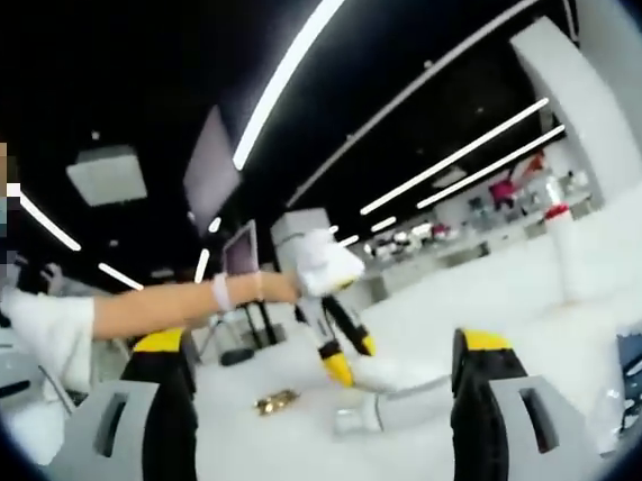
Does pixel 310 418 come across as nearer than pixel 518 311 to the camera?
Yes

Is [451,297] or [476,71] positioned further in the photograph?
[476,71]

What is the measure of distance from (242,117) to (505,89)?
3920 mm

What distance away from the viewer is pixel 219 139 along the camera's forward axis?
0.776 meters

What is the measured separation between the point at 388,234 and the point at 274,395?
5562 millimetres

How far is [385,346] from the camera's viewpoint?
1.273ft

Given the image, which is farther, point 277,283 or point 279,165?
point 279,165

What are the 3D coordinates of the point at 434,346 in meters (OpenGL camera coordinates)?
(0.167, -0.159, -0.301)

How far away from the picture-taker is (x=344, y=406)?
8.74 inches

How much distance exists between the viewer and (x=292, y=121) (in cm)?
285.4

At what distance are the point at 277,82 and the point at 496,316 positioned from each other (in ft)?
7.097

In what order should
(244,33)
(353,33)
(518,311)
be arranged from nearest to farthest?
(518,311) → (244,33) → (353,33)

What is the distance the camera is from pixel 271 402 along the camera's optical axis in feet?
0.866

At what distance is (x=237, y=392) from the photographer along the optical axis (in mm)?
324

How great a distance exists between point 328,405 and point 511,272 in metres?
0.563

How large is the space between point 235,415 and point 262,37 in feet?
7.662

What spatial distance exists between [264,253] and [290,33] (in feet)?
15.883

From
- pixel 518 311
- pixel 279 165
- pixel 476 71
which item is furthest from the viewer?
pixel 279 165

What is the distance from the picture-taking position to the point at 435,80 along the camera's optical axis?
227.9 centimetres

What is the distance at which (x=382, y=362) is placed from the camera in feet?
0.927

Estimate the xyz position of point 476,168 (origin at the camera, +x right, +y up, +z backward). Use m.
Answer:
(3.729, 1.706, -4.677)

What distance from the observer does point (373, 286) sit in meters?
3.895

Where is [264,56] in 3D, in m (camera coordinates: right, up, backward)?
(-0.526, 1.675, -1.670)
